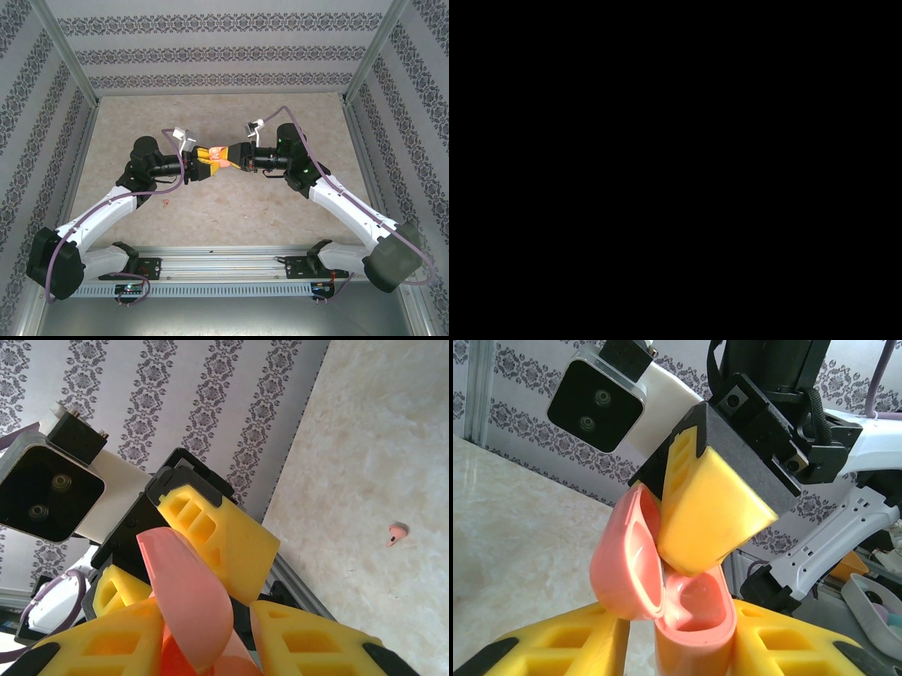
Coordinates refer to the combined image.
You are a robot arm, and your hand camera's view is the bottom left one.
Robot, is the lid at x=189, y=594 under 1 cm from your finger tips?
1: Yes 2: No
2: No
